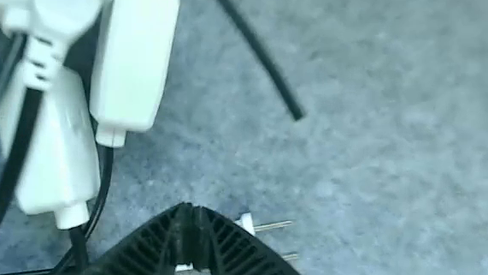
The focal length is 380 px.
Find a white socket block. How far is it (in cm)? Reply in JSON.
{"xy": [139, 22], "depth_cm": 11.9}
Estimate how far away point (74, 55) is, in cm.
14.8
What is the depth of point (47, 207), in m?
0.13
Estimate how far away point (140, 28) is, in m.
0.12
